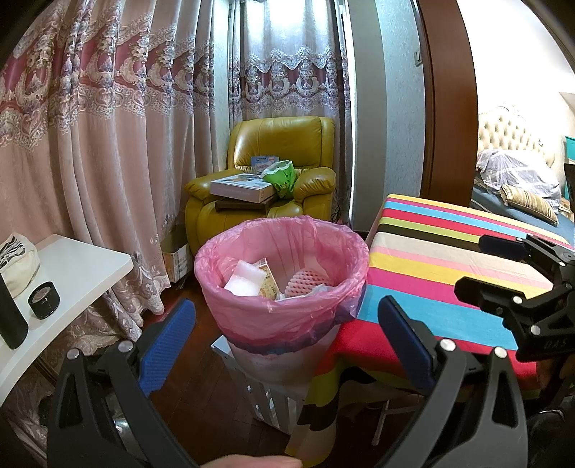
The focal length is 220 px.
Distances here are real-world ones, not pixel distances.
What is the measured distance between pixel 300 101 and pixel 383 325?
200.3 centimetres

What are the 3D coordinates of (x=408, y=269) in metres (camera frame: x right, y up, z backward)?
(0.189, -0.051, -0.304)

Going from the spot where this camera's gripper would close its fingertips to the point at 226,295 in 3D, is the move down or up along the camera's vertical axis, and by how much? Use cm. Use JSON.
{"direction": "down", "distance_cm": 2.6}

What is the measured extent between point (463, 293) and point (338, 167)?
1.849m

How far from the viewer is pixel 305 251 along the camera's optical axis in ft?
1.342

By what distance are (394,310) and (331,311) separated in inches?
5.46

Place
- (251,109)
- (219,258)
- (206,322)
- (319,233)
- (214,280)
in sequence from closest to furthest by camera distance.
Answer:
(214,280), (219,258), (319,233), (206,322), (251,109)

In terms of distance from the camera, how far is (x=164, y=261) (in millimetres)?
1178

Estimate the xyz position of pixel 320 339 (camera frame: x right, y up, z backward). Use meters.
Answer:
(0.039, -0.120, -0.237)

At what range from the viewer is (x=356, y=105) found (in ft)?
4.614

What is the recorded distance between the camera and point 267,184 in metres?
1.171

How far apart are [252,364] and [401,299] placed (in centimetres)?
22.7

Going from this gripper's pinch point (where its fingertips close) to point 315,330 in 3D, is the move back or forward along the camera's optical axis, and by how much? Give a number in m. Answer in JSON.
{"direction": "forward", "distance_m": 0.098}

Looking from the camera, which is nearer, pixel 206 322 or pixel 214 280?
pixel 214 280

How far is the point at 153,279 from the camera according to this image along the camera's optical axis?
105.8 cm

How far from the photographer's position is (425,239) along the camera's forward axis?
38.5 cm

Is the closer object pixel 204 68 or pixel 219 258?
pixel 219 258

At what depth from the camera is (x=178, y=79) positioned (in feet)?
3.430

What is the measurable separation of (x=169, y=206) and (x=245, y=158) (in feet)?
2.370

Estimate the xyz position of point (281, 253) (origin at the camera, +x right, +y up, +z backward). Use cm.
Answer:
(-1.1, -3.1, -42.6)

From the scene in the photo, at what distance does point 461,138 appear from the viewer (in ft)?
2.165

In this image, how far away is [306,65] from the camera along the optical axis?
1487 millimetres

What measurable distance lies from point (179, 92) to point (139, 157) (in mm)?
593

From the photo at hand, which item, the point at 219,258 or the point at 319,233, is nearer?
the point at 219,258

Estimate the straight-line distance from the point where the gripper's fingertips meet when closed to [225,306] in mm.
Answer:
118

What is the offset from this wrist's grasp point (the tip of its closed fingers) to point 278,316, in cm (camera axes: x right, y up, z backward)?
(-0.9, -4.4, -7.7)

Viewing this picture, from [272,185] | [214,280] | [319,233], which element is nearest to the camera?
[214,280]
